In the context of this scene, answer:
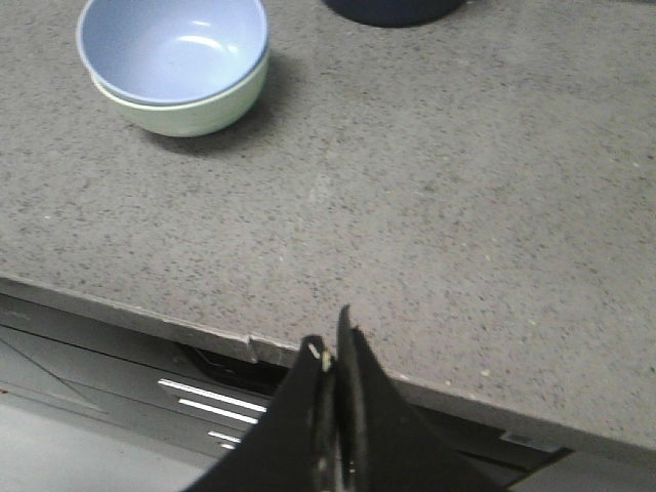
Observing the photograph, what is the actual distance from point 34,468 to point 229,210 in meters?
0.994

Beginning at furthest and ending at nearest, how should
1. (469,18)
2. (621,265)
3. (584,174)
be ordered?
(469,18) > (584,174) > (621,265)

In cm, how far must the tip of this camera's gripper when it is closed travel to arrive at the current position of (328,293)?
20.5

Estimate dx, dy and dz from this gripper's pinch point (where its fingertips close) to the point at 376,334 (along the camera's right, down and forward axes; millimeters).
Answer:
(27, 28, 187)

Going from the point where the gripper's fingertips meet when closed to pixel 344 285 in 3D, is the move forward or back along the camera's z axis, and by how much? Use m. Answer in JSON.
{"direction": "forward", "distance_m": 0.207}

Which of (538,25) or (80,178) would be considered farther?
(538,25)

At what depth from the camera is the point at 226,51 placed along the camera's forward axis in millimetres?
433

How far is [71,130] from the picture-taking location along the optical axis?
0.425 meters

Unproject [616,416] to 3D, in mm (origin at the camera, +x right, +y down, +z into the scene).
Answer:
(152, 97, 270)

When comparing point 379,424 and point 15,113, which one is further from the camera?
point 15,113

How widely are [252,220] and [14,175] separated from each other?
0.657 ft

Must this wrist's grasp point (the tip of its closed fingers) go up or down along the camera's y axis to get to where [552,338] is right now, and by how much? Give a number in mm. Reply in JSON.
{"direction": "down", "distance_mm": 29}

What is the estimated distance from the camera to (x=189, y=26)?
42.9 centimetres

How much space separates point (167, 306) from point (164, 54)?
229 mm

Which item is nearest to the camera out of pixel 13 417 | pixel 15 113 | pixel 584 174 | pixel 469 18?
pixel 584 174

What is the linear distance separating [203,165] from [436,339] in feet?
0.721

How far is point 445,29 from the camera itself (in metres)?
0.472

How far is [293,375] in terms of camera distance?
0.093 m

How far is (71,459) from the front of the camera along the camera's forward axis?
41.03 inches

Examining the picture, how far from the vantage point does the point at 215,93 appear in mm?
346

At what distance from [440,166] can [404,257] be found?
86 mm

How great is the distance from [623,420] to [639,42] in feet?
1.116

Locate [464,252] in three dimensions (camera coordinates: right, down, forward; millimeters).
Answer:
(88, 12, 333)

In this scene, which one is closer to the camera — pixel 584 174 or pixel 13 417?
pixel 584 174

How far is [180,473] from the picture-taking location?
3.336ft

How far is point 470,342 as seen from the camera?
0.298 m

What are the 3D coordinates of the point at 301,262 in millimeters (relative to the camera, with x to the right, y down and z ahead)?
(-20, 19, 336)
